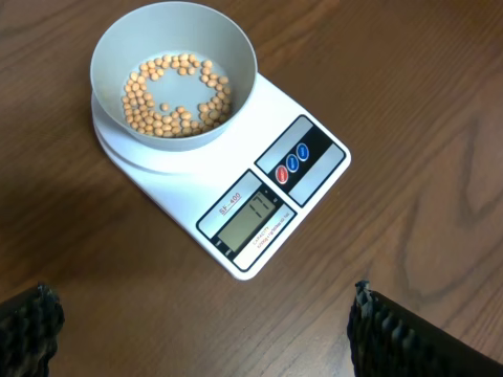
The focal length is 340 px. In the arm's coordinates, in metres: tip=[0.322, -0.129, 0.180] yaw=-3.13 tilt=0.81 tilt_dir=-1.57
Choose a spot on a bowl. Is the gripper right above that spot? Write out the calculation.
Bowl: at (171, 27)
Spot straight below the gripper: (202, 313)
Offset right in the image ≈ -0.030 m
Offset up in the image ≈ 0.219 m
Image right, in the arm's axes = (cos(yaw), sin(yaw)) = (cos(-3.13), sin(-3.13)) = (-1.000, -0.012)
Image up, in the arm's axes = (-sin(yaw), cos(yaw)) = (0.012, -1.000)
Move = offset right * image right + offset up * image up = -0.030 * (-1.000, -0.012) + 0.219 * (0.012, -1.000) = (0.033, -0.219) m
New position = tip + move = (0.322, -0.129) + (0.033, -0.219) = (0.355, -0.348) m
Distance to move = sqrt(0.033^2 + (-0.219)^2) = 0.221 m
Lined up (within 0.02 m)? 0.221 >= 0.02, so no
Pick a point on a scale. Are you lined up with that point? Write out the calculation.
Scale: at (239, 189)
Spot straight below the gripper: (202, 313)
Offset right in the image ≈ 0.029 m
Offset up in the image ≈ 0.098 m
Image right, in the arm's axes = (cos(yaw), sin(yaw)) = (cos(-3.13), sin(-3.13)) = (-1.000, -0.012)
Image up, in the arm's axes = (-sin(yaw), cos(yaw)) = (0.012, -1.000)
Move = offset right * image right + offset up * image up = 0.029 * (-1.000, -0.012) + 0.098 * (0.012, -1.000) = (-0.028, -0.098) m
New position = tip + move = (0.322, -0.129) + (-0.028, -0.098) = (0.294, -0.227) m
Distance to move = sqrt((-0.028)^2 + (-0.098)^2) = 0.102 m
Lined up (within 0.02 m)? 0.102 >= 0.02, so no
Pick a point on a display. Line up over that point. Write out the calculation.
Display: at (255, 213)
Spot straight below the gripper: (202, 313)
Offset right in the image ≈ 0.042 m
Offset up in the image ≈ 0.079 m
Image right, in the arm's axes = (cos(yaw), sin(yaw)) = (cos(-3.13), sin(-3.13)) = (-1.000, -0.012)
Image up, in the arm's axes = (-sin(yaw), cos(yaw)) = (0.012, -1.000)
Move = offset right * image right + offset up * image up = 0.042 * (-1.000, -0.012) + 0.079 * (0.012, -1.000) = (-0.041, -0.080) m
New position = tip + move = (0.322, -0.129) + (-0.041, -0.080) = (0.281, -0.209) m
Distance to move = sqrt((-0.041)^2 + (-0.080)^2) = 0.090 m
Already lined up (within 0.02 m)? 0.090 >= 0.02, so no
